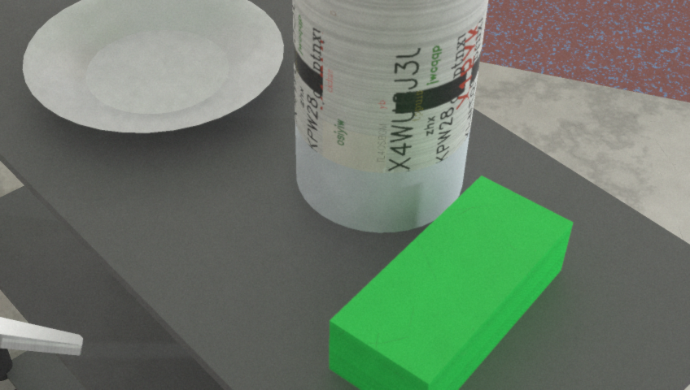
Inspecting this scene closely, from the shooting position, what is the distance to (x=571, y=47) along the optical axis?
7.485 ft

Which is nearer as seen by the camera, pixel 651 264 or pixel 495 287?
pixel 495 287

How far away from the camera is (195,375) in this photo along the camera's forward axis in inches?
24.82

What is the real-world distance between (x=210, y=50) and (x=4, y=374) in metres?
0.415

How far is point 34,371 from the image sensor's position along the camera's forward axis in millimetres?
845

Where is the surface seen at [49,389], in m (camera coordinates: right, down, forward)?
(-0.254, 0.167, 0.832)

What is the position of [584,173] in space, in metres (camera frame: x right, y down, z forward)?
(0.262, -0.024, 1.058)

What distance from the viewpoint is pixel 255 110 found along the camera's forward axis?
548mm

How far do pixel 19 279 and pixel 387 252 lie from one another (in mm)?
334

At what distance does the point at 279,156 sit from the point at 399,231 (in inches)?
3.29

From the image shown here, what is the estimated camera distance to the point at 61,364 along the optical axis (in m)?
0.851

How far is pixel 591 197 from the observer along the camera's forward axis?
502 mm

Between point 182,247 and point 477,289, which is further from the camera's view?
point 182,247

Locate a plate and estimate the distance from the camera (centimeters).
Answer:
(152, 62), 57.3 centimeters

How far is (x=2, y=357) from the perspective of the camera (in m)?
0.830

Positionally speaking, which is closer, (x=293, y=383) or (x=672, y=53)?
(x=293, y=383)

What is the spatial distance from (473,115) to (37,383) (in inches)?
19.31

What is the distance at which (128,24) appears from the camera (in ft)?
1.954
